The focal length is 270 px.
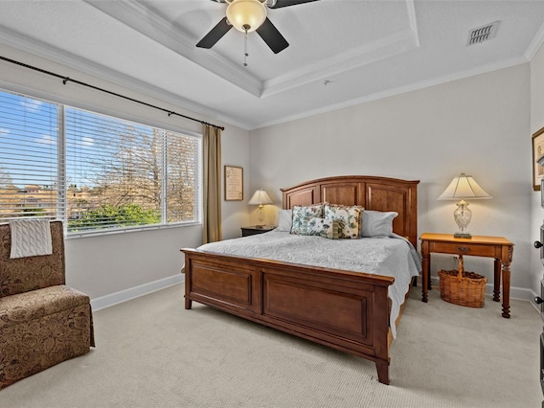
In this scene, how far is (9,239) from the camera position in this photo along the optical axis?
7.03ft

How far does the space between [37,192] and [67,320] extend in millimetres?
1358

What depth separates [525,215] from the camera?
321 cm

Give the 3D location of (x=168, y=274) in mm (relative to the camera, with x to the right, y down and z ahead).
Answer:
(-1489, 1003, 3855)

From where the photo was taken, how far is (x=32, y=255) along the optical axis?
87.3 inches

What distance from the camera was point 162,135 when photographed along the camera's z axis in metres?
3.82

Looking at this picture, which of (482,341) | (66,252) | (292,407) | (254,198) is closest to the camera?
(292,407)

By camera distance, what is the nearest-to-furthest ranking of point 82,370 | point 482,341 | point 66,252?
point 82,370 → point 482,341 → point 66,252

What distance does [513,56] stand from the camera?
313 cm

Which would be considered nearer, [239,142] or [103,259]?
[103,259]

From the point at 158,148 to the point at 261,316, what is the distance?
8.77 ft

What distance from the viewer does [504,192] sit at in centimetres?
331

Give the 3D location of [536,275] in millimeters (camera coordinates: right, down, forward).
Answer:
(2784, 752, 3008)

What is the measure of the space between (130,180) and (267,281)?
2.26 meters

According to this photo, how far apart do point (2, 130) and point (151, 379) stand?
2510mm

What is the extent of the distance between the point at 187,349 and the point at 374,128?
12.1ft

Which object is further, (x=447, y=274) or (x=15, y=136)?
(x=447, y=274)

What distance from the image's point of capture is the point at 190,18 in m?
2.51

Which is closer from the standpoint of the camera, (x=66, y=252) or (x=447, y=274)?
(x=66, y=252)

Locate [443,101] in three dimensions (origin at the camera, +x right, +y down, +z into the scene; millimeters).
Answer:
(2199, -1323, 3615)

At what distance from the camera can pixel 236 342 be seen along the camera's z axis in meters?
2.29

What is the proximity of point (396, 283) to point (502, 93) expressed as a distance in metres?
2.82

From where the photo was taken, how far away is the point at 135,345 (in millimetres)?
2241
